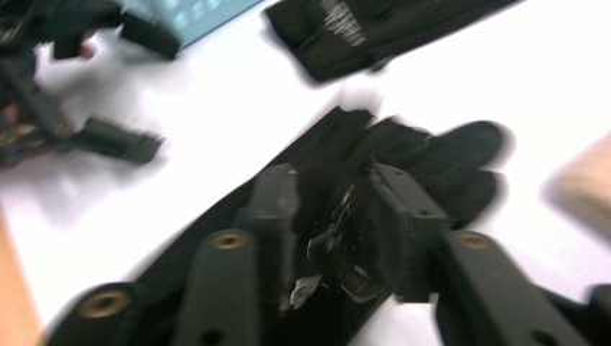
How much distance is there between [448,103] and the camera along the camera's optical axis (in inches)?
7.67

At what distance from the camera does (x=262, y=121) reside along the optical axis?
205 mm

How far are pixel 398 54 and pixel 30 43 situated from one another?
222mm

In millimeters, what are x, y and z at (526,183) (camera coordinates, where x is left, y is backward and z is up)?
(-115, -161, -6)

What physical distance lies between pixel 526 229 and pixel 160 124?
22.3 centimetres

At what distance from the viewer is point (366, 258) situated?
0.144 metres

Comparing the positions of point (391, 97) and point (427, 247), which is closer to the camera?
point (427, 247)

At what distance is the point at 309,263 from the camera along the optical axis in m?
0.148

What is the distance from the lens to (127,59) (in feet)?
0.832

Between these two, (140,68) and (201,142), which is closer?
(201,142)

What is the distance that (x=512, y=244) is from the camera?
0.147m

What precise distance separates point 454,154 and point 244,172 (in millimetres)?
119

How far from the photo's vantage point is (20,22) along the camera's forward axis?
0.168 meters

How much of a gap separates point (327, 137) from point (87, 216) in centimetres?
14.9

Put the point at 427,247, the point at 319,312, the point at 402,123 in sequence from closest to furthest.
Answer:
1. the point at 427,247
2. the point at 319,312
3. the point at 402,123

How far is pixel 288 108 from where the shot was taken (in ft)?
0.682

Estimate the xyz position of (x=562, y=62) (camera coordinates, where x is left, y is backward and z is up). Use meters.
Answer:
(-0.167, -0.202, 0.071)

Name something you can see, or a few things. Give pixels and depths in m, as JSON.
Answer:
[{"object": "glove", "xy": [448, 153], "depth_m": 0.171}]
